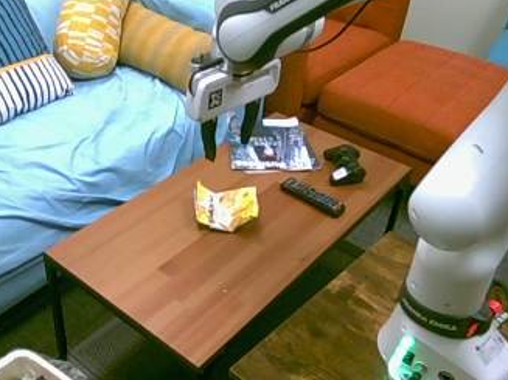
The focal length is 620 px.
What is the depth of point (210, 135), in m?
1.065
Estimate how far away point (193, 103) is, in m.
1.001
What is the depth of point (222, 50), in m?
0.870
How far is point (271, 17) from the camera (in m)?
0.809
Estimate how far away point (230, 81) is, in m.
1.020
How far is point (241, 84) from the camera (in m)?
1.046
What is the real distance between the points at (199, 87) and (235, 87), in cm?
8.4
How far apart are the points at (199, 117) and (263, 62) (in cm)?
18.3
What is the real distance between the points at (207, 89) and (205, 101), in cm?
2.2
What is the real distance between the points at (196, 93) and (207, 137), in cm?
10.9
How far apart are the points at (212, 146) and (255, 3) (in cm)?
31.5
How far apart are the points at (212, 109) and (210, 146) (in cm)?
8.7
